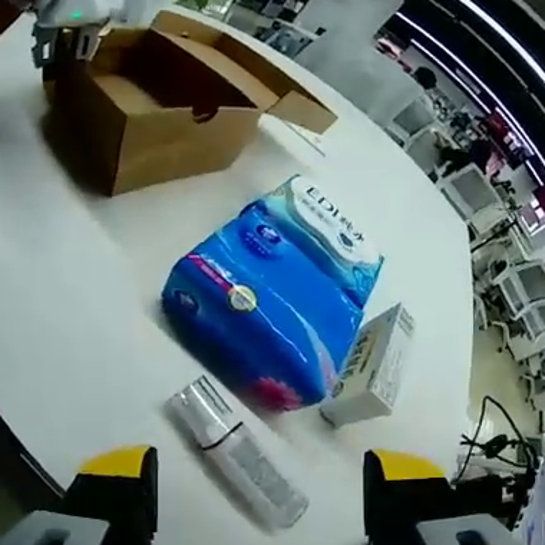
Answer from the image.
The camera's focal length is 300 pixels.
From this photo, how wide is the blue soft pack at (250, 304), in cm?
Approx. 13.1 cm
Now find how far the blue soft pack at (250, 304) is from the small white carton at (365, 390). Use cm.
Approx. 10.8 cm
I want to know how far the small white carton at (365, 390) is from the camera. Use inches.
Approx. 8.3 in
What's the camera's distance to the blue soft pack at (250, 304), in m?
Approx. 0.193 m
